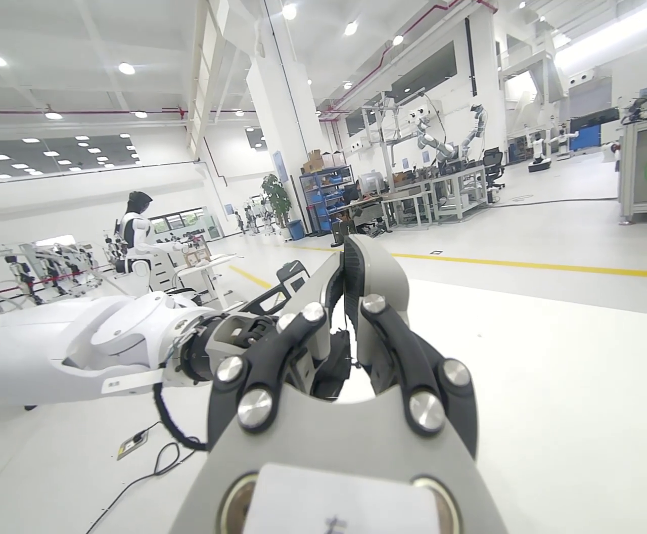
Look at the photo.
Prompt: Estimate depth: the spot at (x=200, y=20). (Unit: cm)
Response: From the lens, the spot at (x=200, y=20) is about 420 centimetres away.

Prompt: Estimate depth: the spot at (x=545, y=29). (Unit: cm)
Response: From the lens, the spot at (x=545, y=29) is about 477 centimetres away.

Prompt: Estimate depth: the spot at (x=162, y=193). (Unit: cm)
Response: From the lens, the spot at (x=162, y=193) is about 630 centimetres away.

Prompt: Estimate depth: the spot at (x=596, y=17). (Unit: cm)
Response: From the lens, the spot at (x=596, y=17) is about 428 centimetres away.

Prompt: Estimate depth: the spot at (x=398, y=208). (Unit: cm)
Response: From the lens, the spot at (x=398, y=208) is about 436 centimetres away.

